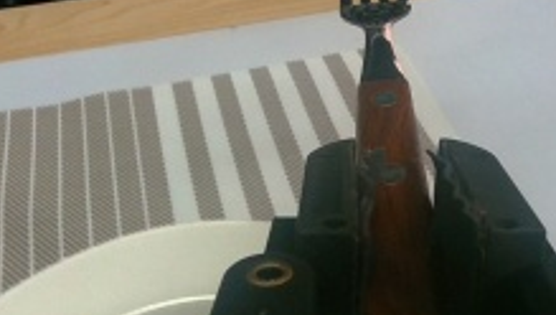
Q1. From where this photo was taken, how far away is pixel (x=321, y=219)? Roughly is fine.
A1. 83 mm

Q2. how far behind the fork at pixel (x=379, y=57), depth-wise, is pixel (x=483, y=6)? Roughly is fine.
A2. 190 mm

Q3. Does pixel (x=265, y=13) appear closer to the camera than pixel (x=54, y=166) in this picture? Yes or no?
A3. no

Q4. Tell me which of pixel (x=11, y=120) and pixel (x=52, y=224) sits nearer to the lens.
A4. pixel (x=52, y=224)

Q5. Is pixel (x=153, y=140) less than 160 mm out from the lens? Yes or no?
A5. no

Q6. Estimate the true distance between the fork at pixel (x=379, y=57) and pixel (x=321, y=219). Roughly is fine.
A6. 104 mm

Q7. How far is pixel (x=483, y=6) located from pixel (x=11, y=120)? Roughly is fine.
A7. 298 mm

